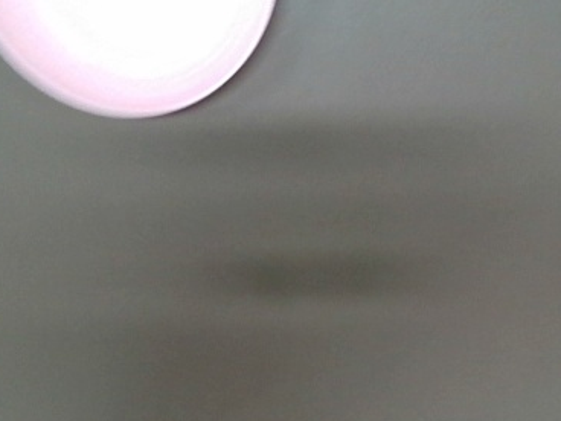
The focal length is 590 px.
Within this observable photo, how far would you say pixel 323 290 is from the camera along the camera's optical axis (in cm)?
47.0

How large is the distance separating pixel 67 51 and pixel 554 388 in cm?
46.7

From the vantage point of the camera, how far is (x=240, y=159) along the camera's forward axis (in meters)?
0.443

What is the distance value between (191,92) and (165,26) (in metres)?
0.045

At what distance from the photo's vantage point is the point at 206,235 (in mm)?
461

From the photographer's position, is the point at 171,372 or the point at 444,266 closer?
the point at 444,266

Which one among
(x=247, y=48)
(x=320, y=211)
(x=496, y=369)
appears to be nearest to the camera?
(x=247, y=48)

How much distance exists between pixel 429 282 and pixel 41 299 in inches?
12.22

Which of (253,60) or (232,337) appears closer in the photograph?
(253,60)

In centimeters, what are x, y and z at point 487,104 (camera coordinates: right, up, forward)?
(14.9, 7.6, 42.3)

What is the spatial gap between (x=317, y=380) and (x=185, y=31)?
0.293 metres

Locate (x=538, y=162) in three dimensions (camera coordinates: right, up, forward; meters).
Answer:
(0.194, 0.036, 0.434)

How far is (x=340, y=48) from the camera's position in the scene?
417 mm

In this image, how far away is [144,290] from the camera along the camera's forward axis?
47.6 centimetres

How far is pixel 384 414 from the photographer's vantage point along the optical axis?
502 millimetres

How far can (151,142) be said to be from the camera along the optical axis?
0.442 m

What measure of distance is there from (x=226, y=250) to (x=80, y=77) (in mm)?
160

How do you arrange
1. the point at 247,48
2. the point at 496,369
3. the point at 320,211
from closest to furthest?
1. the point at 247,48
2. the point at 320,211
3. the point at 496,369

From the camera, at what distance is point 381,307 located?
47.2cm

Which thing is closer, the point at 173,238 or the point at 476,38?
the point at 476,38

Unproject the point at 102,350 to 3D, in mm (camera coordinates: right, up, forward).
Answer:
(-147, -116, 493)

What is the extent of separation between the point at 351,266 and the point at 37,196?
0.243 m

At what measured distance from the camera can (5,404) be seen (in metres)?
0.512
